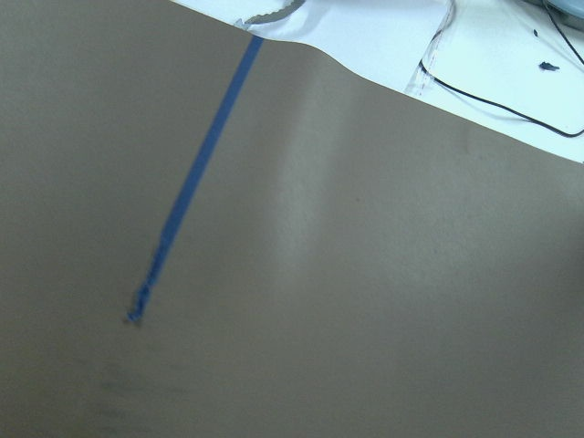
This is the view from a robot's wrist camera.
- the surface at <303, 399> observed depth (cm): 27.0
- measured depth of the surface at <264, 235> (cm): 30.5
- measured distance the surface at <486, 34> to the surface at <303, 399> (cm): 54.9
- distance from the surface at <275, 418> to the surface at <264, 235> (cm): 12.0
- distance camera to the surface at <275, 418> (cm): 26.2
